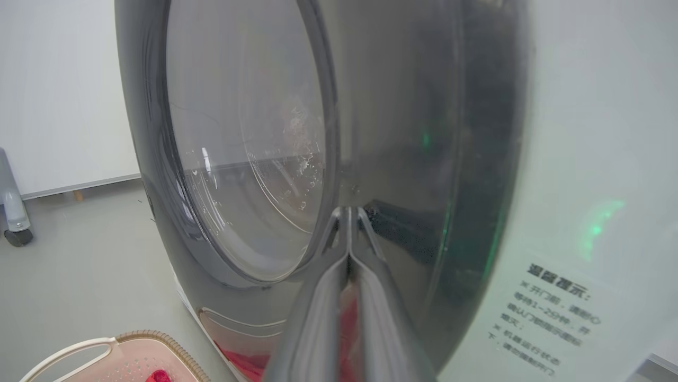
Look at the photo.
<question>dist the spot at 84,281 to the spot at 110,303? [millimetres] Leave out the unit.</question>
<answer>130</answer>
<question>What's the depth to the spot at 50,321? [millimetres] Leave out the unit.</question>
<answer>520</answer>
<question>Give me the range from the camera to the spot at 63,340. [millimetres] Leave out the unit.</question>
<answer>489</answer>
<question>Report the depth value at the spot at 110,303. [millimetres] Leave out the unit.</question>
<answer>587</answer>
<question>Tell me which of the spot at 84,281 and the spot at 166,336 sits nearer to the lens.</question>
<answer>spot at 166,336</answer>
